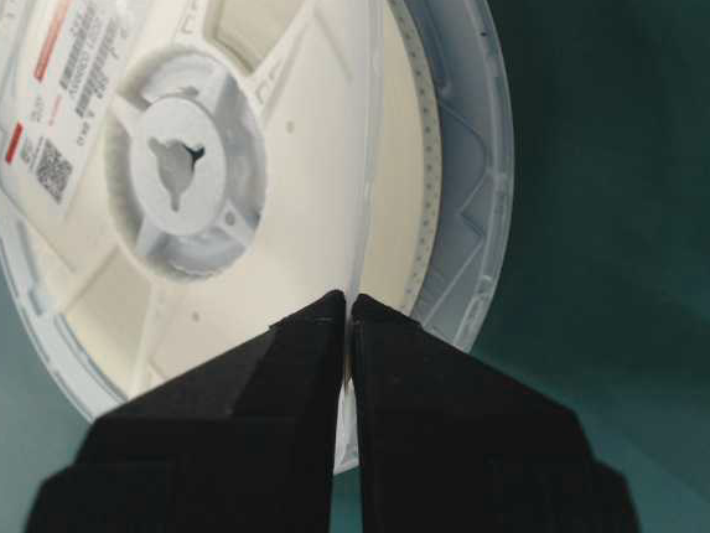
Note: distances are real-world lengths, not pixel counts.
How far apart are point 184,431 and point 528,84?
0.112 metres

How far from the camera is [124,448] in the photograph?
0.268 ft

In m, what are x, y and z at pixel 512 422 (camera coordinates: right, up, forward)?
(0.017, -0.016, 0.084)

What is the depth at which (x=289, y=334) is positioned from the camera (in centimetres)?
12.4

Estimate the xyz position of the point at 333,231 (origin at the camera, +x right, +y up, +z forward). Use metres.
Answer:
(-0.005, 0.008, 0.183)

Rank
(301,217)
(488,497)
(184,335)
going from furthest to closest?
(184,335), (301,217), (488,497)

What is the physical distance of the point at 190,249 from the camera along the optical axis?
8.51 inches

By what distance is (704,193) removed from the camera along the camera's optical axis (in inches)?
5.97

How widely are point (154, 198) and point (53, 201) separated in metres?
0.045

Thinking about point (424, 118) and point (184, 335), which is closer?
point (424, 118)

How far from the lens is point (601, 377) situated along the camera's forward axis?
167 mm

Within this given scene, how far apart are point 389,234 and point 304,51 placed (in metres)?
0.045

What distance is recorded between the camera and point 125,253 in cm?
22.7

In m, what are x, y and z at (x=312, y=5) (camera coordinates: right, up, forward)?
(-0.009, 0.056, 0.175)

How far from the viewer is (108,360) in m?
0.239

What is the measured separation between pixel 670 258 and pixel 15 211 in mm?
194

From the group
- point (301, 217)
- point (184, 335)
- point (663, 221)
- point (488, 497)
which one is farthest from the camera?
point (184, 335)

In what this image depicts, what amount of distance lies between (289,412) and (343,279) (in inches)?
3.62

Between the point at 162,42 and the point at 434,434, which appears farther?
the point at 162,42

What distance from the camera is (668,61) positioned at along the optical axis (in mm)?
152

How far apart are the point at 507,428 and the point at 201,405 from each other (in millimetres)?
35

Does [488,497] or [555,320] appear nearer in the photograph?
[488,497]

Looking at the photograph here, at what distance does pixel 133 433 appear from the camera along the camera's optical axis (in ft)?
0.277
